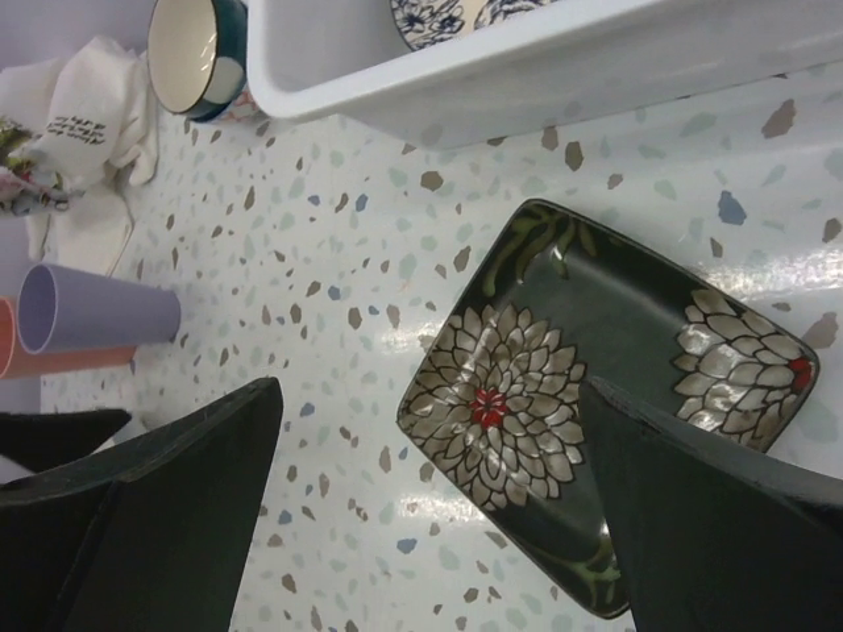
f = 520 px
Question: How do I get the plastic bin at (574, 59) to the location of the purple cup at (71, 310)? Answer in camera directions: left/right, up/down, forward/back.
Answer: Left: 39.5cm; down: 11.3cm; forward: 22.1cm

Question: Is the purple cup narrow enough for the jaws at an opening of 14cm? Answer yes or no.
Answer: Yes

